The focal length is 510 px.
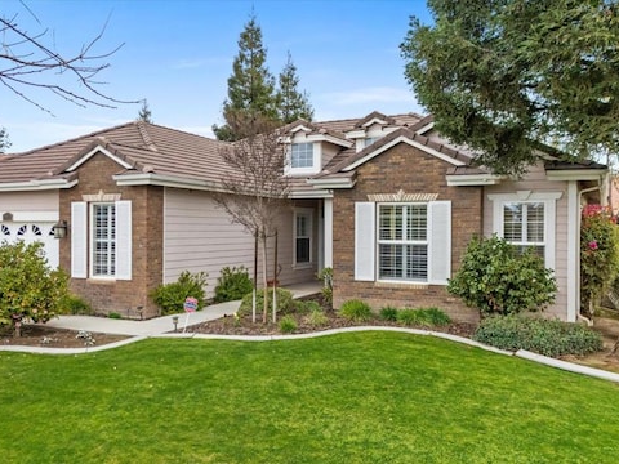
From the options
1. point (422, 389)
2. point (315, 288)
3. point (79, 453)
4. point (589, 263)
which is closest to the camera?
point (79, 453)

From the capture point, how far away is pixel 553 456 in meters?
4.85

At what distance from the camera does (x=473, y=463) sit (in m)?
4.64

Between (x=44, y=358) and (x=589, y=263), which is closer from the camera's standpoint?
(x=44, y=358)

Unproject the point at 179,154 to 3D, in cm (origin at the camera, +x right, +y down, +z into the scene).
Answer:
(-371, -223, 1434)

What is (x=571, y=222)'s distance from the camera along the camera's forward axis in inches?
397

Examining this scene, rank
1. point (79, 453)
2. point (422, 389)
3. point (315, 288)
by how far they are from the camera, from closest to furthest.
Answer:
point (79, 453)
point (422, 389)
point (315, 288)

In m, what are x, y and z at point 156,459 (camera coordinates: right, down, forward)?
(-1.40, 2.09, 4.60)

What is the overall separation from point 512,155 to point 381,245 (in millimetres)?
3678

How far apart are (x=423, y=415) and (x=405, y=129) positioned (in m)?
6.96

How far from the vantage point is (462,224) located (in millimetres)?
10695

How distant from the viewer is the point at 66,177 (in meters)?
12.2

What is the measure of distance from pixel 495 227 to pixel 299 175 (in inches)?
293

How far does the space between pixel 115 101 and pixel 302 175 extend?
1279 centimetres

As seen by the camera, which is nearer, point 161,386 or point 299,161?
point 161,386

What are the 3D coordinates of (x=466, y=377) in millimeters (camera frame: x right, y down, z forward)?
(2113, 1965, 7017)

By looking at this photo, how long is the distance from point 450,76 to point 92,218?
28.9 feet

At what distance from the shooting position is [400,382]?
6.69 meters

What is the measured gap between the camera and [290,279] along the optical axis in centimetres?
1718

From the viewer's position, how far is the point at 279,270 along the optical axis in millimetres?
15589

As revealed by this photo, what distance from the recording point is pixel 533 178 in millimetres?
10400

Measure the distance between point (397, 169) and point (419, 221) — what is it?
1223mm

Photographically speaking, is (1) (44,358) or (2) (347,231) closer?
(1) (44,358)
